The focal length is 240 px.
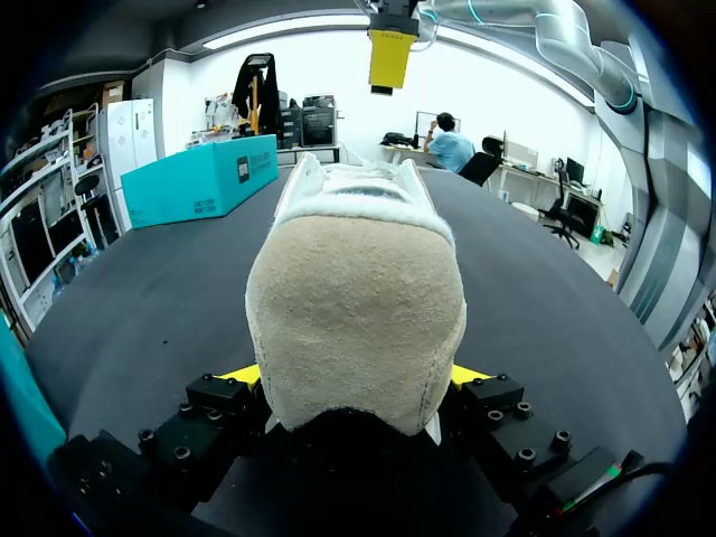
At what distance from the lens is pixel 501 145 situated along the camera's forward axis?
1.571 metres

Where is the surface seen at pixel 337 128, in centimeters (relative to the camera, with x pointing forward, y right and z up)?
(252.7, -23.5, 181.4)

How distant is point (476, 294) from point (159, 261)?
15.58 inches

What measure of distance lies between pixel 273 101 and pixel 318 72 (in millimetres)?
920

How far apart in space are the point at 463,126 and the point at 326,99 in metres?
1.840

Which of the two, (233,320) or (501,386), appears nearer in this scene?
(501,386)

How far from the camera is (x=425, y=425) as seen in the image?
0.064 m

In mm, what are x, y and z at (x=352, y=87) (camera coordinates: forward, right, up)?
(2235, -40, 2284)

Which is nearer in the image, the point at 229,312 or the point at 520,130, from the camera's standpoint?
the point at 229,312

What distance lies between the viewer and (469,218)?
1.251 feet

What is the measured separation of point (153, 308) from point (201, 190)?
0.263 metres

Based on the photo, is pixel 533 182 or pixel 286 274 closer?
pixel 286 274

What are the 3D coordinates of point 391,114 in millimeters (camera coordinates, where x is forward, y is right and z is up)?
(2467, 437, 2011)

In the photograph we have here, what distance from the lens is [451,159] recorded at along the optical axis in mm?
1961

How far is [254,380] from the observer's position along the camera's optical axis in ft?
0.251

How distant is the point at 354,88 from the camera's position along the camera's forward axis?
2.247 meters

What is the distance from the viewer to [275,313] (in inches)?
2.11

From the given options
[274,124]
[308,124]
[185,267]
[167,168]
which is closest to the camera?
[185,267]

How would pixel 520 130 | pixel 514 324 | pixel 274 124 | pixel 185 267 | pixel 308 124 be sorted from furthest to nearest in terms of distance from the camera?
pixel 520 130 → pixel 308 124 → pixel 274 124 → pixel 185 267 → pixel 514 324

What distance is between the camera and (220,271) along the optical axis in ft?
0.756

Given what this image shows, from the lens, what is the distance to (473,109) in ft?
7.712

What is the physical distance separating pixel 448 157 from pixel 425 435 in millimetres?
2415

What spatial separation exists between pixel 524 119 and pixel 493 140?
2022mm
